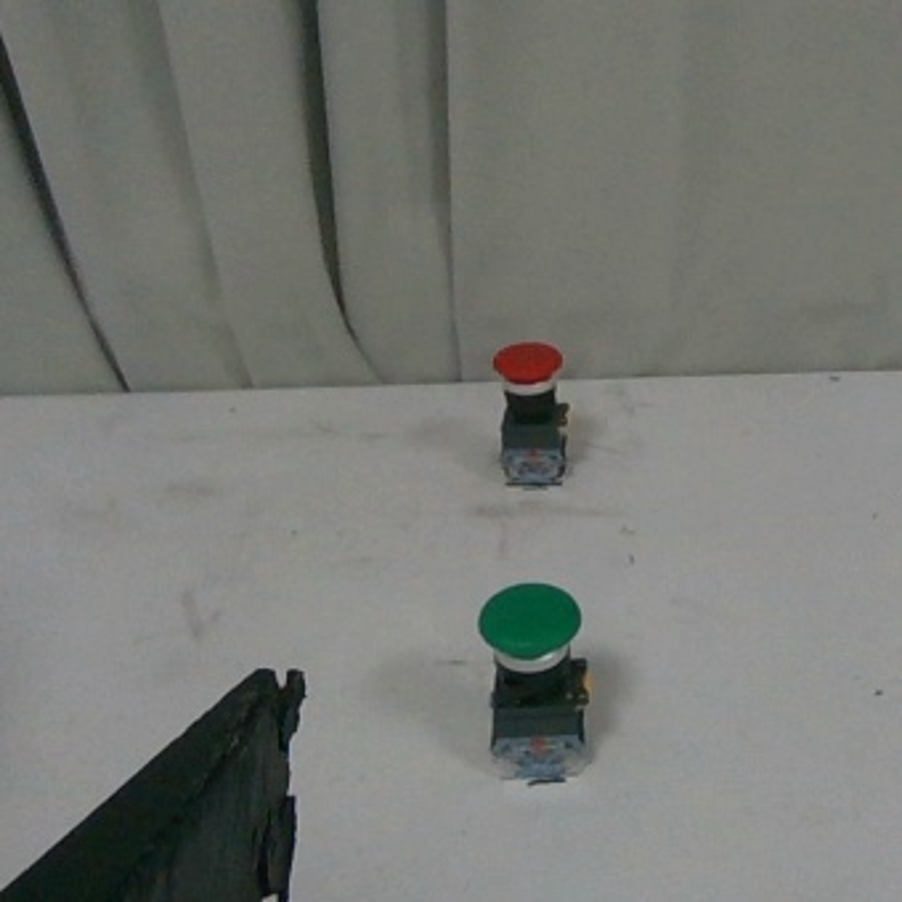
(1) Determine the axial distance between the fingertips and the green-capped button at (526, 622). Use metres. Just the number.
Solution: 0.227
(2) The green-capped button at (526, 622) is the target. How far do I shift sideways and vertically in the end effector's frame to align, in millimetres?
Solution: 34 left and 184 down
